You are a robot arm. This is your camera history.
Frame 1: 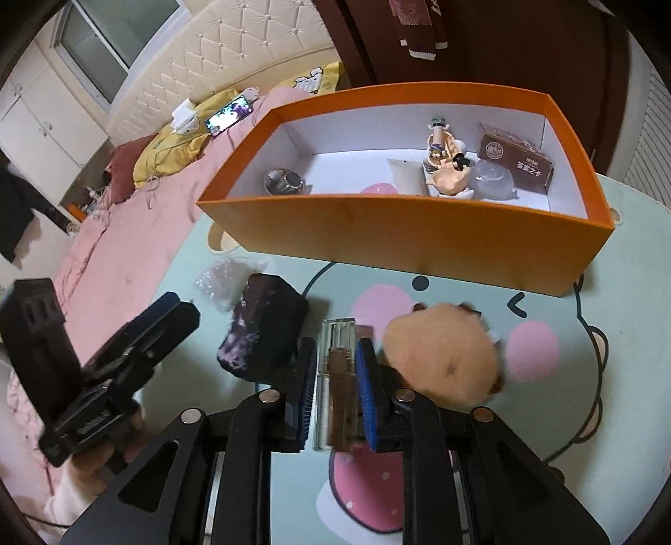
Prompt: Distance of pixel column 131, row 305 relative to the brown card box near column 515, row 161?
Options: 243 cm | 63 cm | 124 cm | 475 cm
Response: 63 cm

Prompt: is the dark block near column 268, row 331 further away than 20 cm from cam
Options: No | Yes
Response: No

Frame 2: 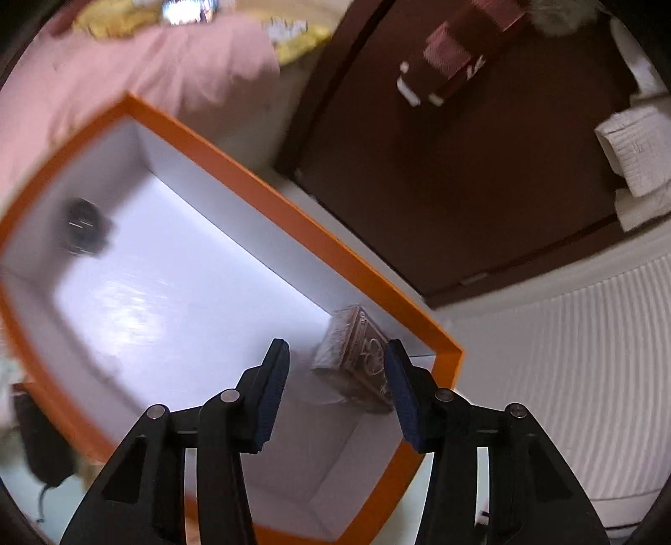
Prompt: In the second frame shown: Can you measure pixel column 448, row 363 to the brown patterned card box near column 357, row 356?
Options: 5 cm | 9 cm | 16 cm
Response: 5 cm

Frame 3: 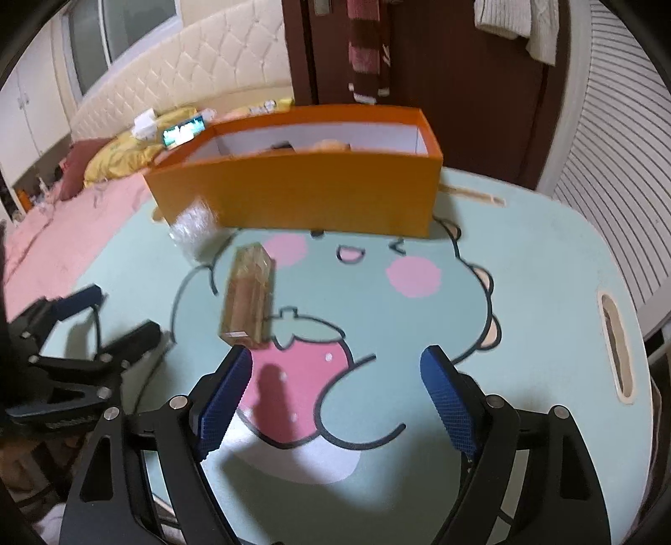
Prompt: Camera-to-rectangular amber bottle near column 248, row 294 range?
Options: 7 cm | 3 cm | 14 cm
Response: 14 cm

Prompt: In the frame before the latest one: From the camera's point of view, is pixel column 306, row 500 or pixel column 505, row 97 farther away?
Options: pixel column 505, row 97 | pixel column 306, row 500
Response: pixel column 505, row 97

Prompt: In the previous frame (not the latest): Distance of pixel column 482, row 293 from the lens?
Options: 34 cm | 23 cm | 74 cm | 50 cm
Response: 74 cm

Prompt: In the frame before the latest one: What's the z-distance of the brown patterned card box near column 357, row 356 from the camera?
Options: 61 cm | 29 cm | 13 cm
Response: 13 cm

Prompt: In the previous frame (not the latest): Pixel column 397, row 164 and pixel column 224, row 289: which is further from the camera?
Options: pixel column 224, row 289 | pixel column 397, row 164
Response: pixel column 397, row 164

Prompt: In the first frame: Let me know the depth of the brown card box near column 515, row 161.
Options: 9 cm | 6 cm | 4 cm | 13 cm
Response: 13 cm

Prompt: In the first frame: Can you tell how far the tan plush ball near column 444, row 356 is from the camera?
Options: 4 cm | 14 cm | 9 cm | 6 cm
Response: 9 cm

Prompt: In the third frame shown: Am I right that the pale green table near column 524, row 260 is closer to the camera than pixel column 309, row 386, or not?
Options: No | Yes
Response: No

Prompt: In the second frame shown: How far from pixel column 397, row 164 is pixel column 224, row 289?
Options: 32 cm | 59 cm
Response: 59 cm

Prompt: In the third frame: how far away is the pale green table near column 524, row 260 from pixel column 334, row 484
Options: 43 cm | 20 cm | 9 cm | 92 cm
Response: 20 cm

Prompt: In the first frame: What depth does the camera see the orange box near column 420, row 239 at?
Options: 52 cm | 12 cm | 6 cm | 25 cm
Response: 12 cm

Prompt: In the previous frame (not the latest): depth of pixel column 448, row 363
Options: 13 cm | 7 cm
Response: 13 cm

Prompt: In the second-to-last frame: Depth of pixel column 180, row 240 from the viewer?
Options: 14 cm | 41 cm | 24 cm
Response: 14 cm

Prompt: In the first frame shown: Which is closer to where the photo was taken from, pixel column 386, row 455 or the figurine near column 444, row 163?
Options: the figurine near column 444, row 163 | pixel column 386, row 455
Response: pixel column 386, row 455

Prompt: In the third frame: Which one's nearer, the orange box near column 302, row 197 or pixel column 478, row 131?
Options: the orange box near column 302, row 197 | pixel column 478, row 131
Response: the orange box near column 302, row 197

